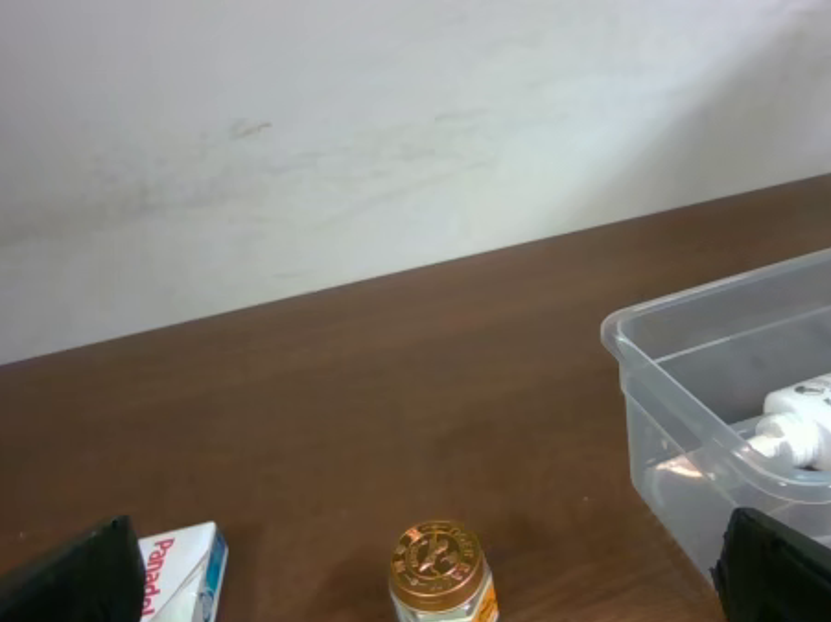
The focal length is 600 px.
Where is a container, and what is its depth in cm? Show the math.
Location: (441, 573)
Edge pixels: (394, 603), (493, 581)
Size in the image = √((493 - 394)² + (603 - 581)²) = 101 px
Real size ≈ 4.2 cm
Distance = focal length · real size / size in the image = 600 · 4.2 / 101 = 25.0 cm
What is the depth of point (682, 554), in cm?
28.4
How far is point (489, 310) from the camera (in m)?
0.530
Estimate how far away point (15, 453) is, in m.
0.456
